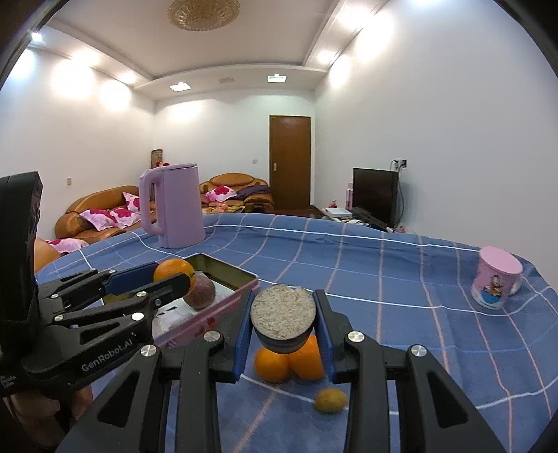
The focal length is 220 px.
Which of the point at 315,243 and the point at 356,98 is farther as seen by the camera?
the point at 356,98

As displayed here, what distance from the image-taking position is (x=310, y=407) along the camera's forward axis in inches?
5.71

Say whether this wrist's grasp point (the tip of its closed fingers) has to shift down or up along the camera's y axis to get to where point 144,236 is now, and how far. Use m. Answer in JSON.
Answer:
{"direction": "up", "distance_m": 0.046}

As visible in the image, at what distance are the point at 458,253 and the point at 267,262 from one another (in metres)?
0.41

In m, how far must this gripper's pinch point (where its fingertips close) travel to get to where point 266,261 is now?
0.31

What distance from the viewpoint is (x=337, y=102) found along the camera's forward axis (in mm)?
2654

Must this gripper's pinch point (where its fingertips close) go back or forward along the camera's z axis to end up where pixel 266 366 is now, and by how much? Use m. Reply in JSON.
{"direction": "forward", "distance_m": 0.038}

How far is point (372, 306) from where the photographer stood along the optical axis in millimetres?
284

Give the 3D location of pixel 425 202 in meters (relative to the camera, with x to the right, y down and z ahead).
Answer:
(1.012, -0.264, 1.237)

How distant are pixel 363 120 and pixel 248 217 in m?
2.18

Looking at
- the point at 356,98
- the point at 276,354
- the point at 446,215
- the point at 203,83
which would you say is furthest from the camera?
the point at 203,83

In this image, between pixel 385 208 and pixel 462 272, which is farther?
pixel 385 208

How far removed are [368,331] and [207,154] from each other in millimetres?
4513

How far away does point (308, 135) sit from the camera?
413.4 centimetres

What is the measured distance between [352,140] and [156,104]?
4251 millimetres

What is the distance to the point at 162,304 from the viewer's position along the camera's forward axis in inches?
5.00

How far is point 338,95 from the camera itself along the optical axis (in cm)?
256.7

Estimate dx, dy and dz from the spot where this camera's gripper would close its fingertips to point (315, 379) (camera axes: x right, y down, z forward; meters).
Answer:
(0.032, 0.101, 0.046)

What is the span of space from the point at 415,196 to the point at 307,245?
133.9 cm

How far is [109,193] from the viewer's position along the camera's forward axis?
2231 mm

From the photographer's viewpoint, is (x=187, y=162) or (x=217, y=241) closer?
(x=217, y=241)

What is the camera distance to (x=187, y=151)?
3917 millimetres

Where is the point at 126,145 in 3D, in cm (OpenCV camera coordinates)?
(-279.5, -170.6, 281.9)

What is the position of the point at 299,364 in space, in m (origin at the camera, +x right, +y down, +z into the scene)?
(0.016, 0.110, 0.166)

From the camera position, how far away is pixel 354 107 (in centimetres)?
215.9

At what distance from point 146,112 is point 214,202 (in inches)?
108.53

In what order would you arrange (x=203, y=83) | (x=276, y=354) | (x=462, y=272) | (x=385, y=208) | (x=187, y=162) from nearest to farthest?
1. (x=276, y=354)
2. (x=462, y=272)
3. (x=385, y=208)
4. (x=203, y=83)
5. (x=187, y=162)
